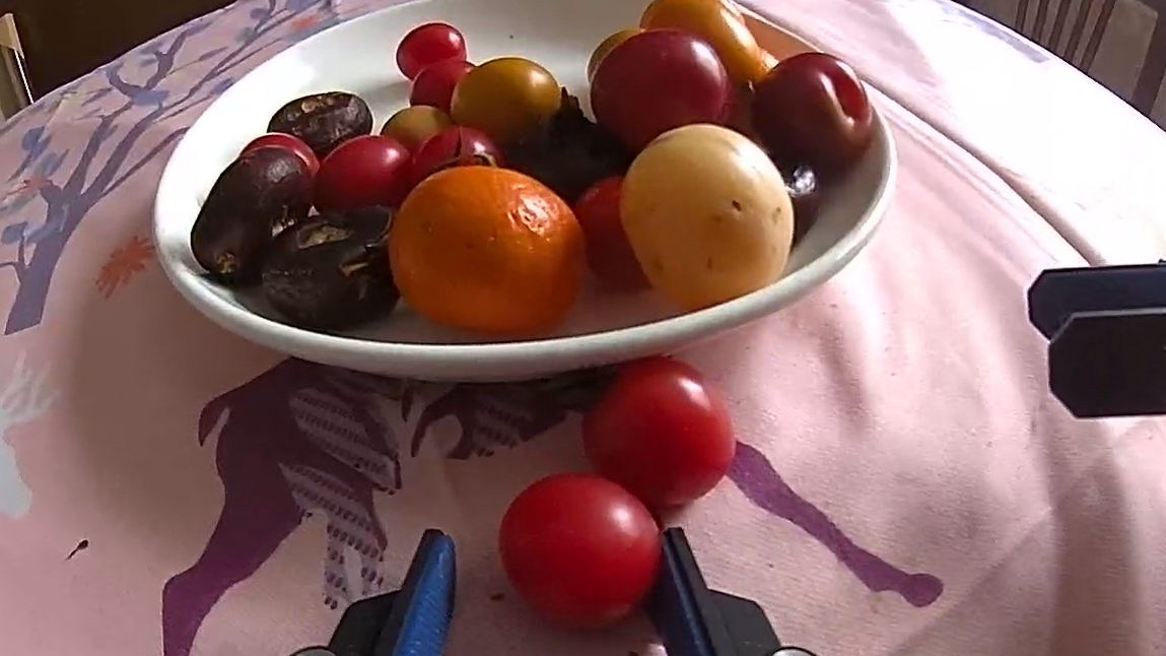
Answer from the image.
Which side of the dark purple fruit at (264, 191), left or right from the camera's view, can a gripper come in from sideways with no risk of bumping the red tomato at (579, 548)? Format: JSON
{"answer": "left"}
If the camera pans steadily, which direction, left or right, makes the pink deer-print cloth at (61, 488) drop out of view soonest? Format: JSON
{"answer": "right"}
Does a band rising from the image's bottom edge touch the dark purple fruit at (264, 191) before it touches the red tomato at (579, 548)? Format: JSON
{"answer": "no"}
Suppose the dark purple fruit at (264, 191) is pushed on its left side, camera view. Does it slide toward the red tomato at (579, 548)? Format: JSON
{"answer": "yes"}
